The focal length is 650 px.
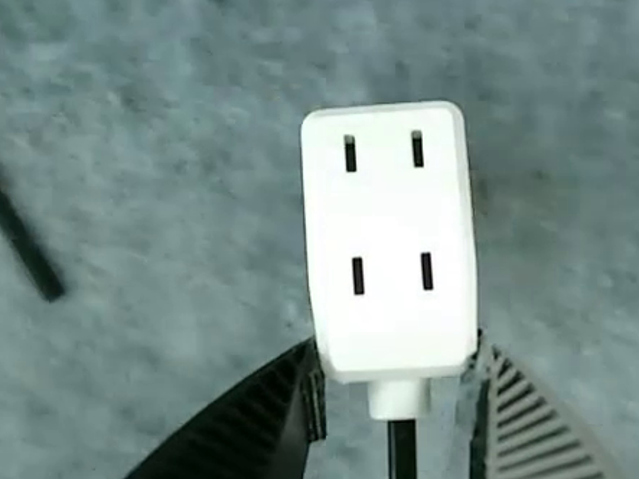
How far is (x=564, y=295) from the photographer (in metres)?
0.159

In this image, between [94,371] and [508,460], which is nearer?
[508,460]

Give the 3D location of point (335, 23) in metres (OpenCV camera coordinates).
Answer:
(0.003, -0.045, 0.139)

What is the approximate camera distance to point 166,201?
156 millimetres

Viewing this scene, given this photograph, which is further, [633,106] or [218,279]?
[218,279]

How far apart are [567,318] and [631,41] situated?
0.220 feet

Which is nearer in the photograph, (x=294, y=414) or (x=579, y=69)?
(x=294, y=414)

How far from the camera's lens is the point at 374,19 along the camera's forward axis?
139 millimetres

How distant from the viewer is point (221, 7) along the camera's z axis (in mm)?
139

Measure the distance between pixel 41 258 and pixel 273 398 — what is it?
0.081 metres

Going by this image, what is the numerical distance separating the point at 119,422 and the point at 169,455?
0.303 ft

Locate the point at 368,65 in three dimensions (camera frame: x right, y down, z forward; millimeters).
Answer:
(11, -38, 142)

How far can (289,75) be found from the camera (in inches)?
5.65

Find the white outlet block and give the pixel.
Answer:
[388,225]

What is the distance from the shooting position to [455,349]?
113 mm

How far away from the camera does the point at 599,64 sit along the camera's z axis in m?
0.139

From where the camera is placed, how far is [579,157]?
5.76 inches

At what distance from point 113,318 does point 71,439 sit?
4.1 cm
